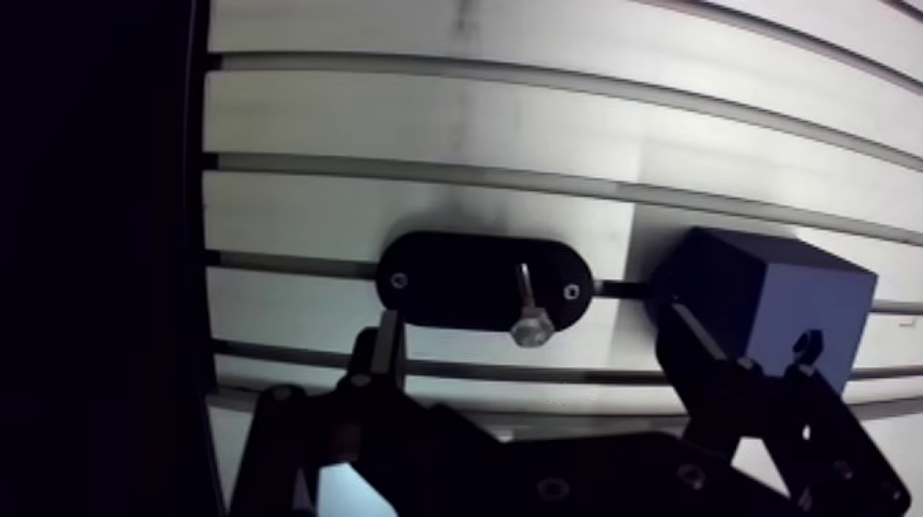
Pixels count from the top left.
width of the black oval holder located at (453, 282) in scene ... 4.4 centimetres
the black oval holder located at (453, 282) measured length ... 10.3 centimetres
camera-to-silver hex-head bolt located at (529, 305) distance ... 21.7 centimetres
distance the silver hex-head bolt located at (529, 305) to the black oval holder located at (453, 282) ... 3.8 centimetres
